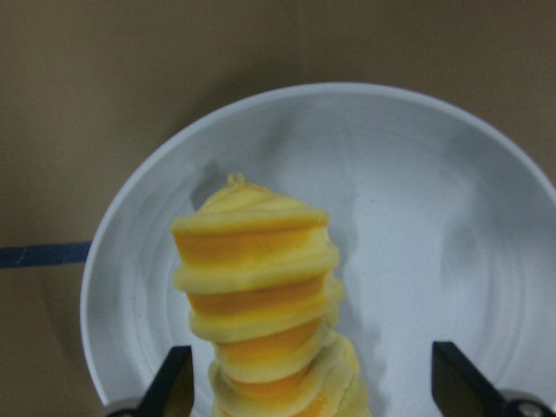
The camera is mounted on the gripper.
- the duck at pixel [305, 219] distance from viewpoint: not in view
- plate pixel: [417, 217]
